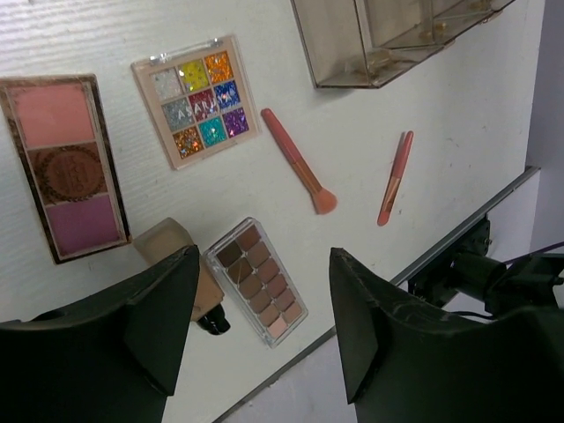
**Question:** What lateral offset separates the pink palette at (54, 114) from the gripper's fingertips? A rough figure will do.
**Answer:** Left by 0.11 meters.

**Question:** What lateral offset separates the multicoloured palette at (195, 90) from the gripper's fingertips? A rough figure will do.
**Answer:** Left by 0.05 meters.

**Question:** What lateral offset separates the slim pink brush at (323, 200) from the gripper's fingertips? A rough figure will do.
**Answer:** Right by 0.05 meters.

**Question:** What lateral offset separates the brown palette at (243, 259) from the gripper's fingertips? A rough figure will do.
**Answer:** Left by 0.02 meters.

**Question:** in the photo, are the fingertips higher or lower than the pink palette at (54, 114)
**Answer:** Lower.

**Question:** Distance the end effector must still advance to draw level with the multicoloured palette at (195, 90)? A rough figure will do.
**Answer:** 0.13 meters.

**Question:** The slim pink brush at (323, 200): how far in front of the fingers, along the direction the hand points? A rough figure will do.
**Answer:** 0.13 meters.

